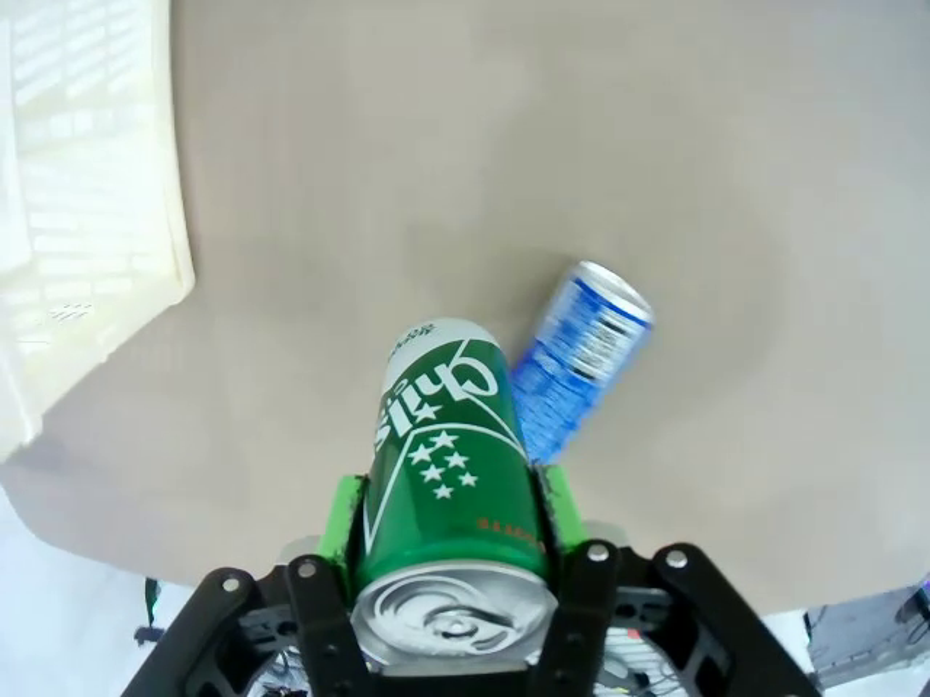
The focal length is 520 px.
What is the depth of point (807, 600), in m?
0.45
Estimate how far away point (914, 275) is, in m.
0.28
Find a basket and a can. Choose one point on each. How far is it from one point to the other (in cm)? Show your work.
Basket: at (95, 253), depth ≈ 21.9 cm
Can: at (596, 323), depth ≈ 26.0 cm
Difference in the image plane ≈ 26.0 cm
Depth difference = 26.0 - 21.9 = 4.1 cm
Total distance = √(difference in the image plane² + depth difference²) = √(26.0² + 4.1²) = 26.3 cm
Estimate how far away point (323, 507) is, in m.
0.40
